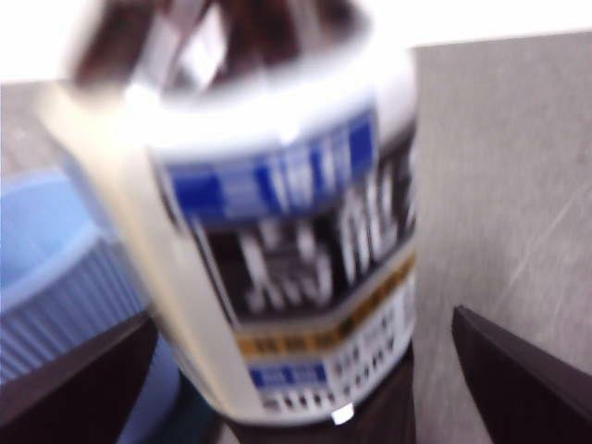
For the bottle at (x=288, y=232) and pixel (x=417, y=25), whose distance to the camera is larger? It would be pixel (x=417, y=25).
For pixel (x=394, y=321) and pixel (x=443, y=337), whose distance to the camera is larger? It would be pixel (x=443, y=337).
For pixel (x=205, y=116) and pixel (x=450, y=240), whose distance to the camera is larger? It would be pixel (x=450, y=240).
I want to know how far pixel (x=214, y=197) is from the camera. Give it in centimeters. Roughly 6.8 centimeters.
